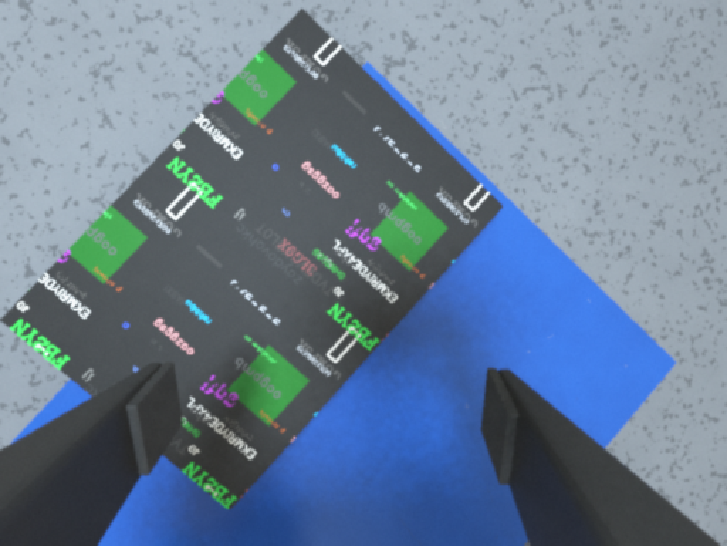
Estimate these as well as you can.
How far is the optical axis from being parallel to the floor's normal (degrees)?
6
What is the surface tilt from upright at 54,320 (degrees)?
90
